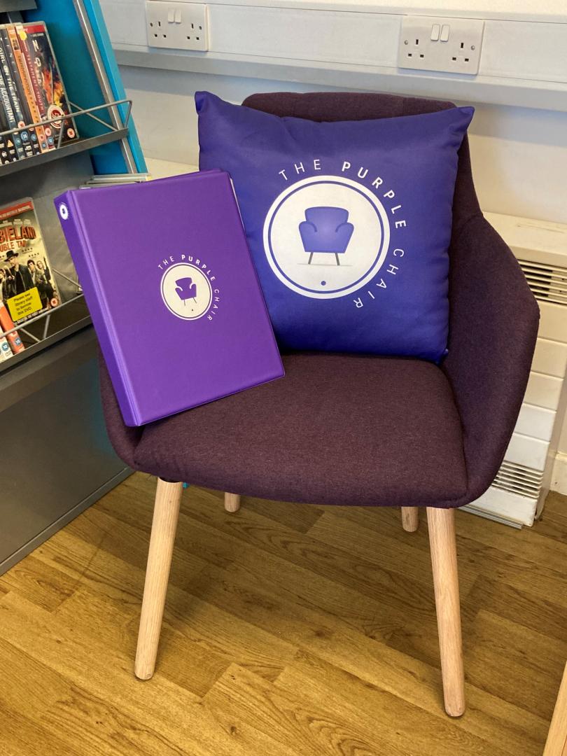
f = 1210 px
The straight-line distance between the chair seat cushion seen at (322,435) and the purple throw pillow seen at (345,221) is 1.0 ft.
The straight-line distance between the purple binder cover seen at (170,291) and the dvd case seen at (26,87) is 1.4 ft.
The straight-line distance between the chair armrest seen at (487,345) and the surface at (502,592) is 1.6 ft.
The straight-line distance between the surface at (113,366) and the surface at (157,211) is 0.8 ft.
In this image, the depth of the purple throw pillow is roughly 5.6 ft.
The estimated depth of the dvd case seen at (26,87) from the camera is 6.0 ft.
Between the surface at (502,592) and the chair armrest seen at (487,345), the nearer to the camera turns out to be the chair armrest seen at (487,345).
